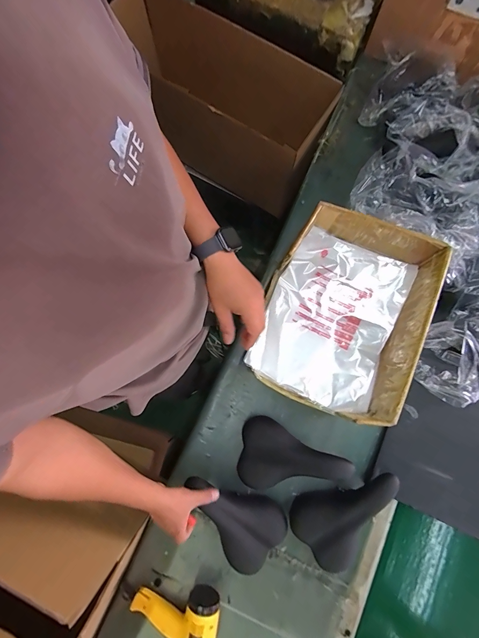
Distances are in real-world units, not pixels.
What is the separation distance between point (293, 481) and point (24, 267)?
0.765 meters

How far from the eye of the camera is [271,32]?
3.154ft

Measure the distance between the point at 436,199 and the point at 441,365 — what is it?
0.426 m

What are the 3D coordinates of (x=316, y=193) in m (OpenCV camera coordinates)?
(0.218, -0.359, 0.864)

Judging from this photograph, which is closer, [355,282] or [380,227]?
[380,227]

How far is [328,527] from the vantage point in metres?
0.693

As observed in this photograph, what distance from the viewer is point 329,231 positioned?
74.1cm

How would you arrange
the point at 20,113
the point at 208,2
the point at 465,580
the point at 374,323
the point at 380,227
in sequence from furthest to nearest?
the point at 208,2 > the point at 465,580 > the point at 374,323 > the point at 380,227 > the point at 20,113

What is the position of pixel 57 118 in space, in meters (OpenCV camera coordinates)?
(-0.116, -0.128, 0.193)

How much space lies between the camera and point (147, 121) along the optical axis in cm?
28.0

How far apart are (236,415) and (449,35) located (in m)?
1.193

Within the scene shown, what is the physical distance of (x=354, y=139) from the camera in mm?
933

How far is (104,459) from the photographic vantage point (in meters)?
0.492

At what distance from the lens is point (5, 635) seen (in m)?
0.417

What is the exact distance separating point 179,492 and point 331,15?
132.1cm

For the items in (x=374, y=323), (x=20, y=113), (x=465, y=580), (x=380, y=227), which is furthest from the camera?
(x=465, y=580)

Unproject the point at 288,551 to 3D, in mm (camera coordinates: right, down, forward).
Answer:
(116, 552, 719)

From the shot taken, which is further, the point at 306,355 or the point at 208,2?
the point at 208,2

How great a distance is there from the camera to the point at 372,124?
0.916m

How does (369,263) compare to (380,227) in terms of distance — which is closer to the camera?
(380,227)

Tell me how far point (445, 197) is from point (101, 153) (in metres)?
0.839

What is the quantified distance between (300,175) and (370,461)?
842 mm

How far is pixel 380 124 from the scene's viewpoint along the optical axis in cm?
90.1
